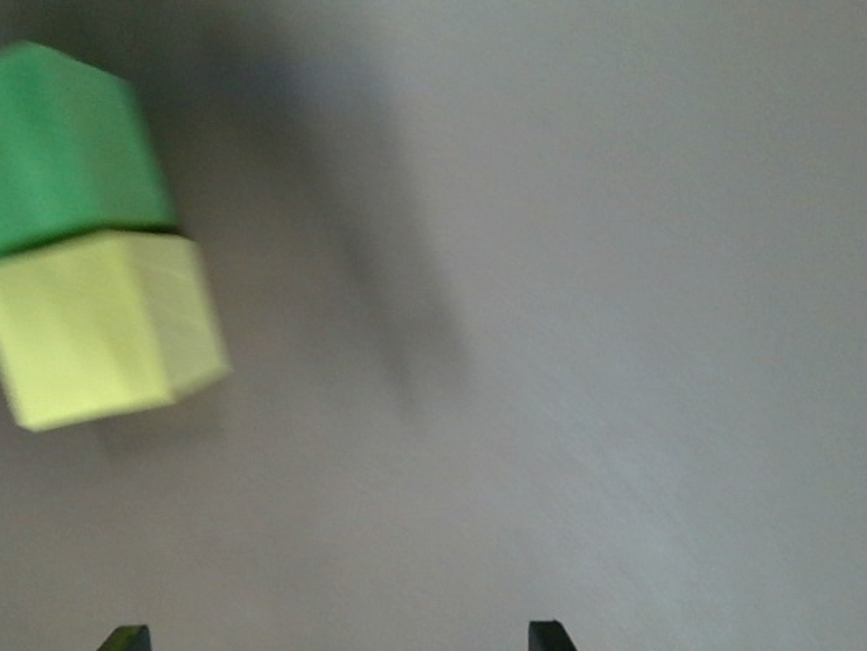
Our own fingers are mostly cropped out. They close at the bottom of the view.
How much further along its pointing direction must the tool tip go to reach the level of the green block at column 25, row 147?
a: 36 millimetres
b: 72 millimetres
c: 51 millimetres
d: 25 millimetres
b: 72 millimetres
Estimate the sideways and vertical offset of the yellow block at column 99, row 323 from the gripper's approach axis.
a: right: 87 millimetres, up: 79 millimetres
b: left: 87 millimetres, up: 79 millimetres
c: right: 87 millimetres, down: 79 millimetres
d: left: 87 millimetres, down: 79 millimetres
b: left: 87 millimetres, up: 79 millimetres
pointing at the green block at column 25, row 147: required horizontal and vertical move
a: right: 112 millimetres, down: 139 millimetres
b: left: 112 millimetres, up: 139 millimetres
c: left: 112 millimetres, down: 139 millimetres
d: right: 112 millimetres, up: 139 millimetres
b: left: 112 millimetres, up: 139 millimetres
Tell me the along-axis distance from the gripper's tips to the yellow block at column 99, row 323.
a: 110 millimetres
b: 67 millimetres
b: 67 millimetres
